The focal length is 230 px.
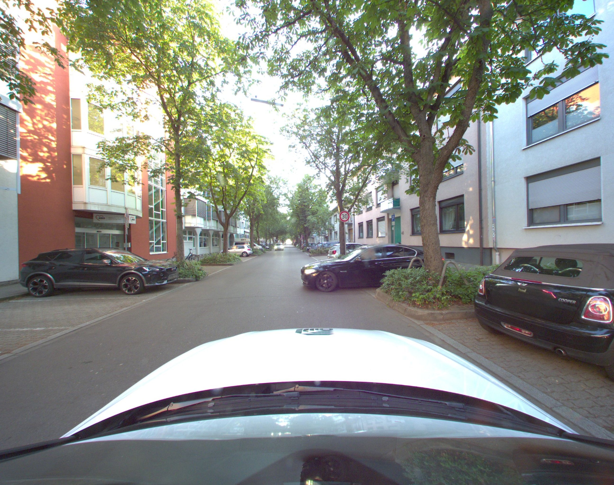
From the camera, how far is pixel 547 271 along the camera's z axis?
9.63ft

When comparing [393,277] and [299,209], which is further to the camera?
[299,209]

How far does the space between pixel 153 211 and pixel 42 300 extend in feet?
45.4

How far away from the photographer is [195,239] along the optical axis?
27.2m

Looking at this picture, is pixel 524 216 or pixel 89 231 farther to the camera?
pixel 89 231

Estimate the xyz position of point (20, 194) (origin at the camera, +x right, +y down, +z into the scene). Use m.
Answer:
(-11.87, -1.88, 9.37)

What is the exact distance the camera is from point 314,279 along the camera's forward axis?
24.3ft

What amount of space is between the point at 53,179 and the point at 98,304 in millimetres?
9035

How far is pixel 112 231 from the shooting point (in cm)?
1502

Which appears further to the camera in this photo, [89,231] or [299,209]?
[299,209]

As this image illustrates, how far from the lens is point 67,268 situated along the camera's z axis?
7.39 meters

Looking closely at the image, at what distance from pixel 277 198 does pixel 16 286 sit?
24245mm

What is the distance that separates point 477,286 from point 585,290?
1.37 m

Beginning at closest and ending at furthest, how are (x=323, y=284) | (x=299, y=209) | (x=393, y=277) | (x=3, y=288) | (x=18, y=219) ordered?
(x=393, y=277) < (x=323, y=284) < (x=3, y=288) < (x=18, y=219) < (x=299, y=209)

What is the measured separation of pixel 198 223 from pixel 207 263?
9.37m

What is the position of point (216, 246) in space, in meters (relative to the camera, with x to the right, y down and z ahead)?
(-14.50, 0.82, 34.98)

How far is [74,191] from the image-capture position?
11.8m

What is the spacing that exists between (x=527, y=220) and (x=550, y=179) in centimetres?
155

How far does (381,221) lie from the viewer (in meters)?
22.9

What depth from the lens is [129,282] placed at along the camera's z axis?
7.72m

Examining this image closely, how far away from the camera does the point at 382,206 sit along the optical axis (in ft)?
67.2

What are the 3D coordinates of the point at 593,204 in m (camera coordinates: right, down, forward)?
(8.58, -1.10, 6.99)

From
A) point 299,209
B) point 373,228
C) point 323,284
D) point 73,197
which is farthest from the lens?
point 299,209
